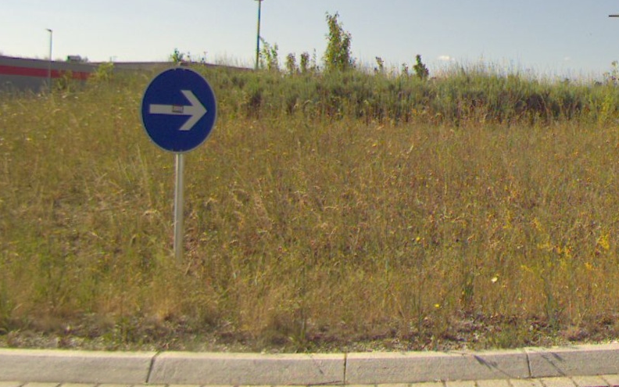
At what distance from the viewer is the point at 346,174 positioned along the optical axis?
8.46 m

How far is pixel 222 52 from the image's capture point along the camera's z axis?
13.8 meters

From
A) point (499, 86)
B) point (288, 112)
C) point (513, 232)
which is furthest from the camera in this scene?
point (499, 86)

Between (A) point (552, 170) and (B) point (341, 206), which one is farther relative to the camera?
(A) point (552, 170)

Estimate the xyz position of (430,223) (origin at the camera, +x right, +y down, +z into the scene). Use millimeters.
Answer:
(1099, 279, 7033)

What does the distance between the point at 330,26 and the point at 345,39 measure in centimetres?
54

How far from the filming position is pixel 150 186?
8079 mm

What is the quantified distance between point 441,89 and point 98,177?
536 cm

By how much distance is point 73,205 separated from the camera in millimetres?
8093

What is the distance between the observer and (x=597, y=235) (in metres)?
6.67

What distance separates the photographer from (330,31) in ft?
49.1

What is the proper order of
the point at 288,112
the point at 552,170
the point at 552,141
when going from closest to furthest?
the point at 552,170, the point at 552,141, the point at 288,112

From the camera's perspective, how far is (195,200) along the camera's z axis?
7.83m

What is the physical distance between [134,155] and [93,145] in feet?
2.23

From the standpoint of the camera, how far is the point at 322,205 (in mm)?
6485

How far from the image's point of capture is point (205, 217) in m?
7.43

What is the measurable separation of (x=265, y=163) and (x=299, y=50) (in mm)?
11428

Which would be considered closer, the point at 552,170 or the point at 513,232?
the point at 513,232

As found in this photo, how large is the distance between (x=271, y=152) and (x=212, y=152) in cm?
98

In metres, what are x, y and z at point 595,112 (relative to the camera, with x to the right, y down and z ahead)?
(4.47, -1.19, 11.51)

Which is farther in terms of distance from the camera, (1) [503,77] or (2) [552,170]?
(1) [503,77]

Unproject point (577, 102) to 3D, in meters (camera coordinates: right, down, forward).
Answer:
(3.77, -1.21, 10.42)

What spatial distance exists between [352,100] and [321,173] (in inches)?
144
